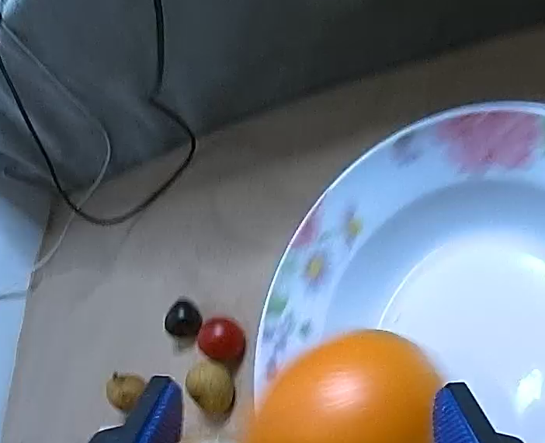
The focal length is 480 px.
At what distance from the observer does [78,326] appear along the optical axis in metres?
0.389

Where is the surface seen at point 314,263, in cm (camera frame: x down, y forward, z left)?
(1.8, 21.0, -1.9)

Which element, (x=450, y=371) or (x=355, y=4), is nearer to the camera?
(x=450, y=371)

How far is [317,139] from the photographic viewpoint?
0.921 ft

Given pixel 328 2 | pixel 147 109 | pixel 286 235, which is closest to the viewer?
pixel 328 2

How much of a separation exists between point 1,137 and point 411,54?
15.09 inches

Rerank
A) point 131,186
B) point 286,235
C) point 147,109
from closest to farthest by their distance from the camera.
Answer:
point 286,235, point 147,109, point 131,186

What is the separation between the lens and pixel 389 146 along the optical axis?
0.197m

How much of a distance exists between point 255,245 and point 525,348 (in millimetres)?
165

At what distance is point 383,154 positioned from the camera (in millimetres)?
199

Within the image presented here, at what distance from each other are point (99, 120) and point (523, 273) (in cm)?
34.4

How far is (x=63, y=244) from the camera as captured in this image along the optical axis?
0.487 m

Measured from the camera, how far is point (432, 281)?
0.616 feet

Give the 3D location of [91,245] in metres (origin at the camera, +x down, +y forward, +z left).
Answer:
(0.021, 0.433, 0.173)

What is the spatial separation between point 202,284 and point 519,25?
0.239 metres

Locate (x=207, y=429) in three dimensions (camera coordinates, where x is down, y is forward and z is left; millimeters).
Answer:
(113, 243, 37)

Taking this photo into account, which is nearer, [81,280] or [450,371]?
[450,371]

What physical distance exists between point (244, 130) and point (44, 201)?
1.051 feet

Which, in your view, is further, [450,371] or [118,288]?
[118,288]

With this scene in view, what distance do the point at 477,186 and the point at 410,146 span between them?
3.3cm

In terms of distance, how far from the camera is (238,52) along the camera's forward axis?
0.921ft

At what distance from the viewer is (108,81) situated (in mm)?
331

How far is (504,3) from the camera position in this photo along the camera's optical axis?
0.201m
